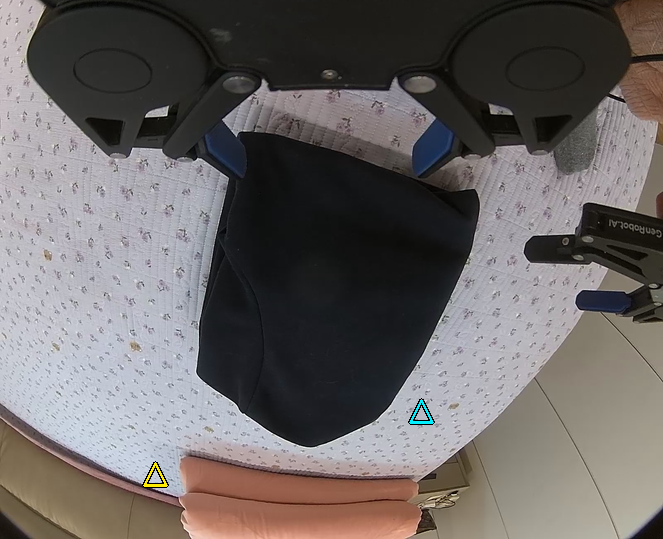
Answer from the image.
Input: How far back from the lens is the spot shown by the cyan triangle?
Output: 46 centimetres.
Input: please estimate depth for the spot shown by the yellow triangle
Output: 62 centimetres.
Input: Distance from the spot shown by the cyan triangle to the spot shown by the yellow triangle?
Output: 78 centimetres.
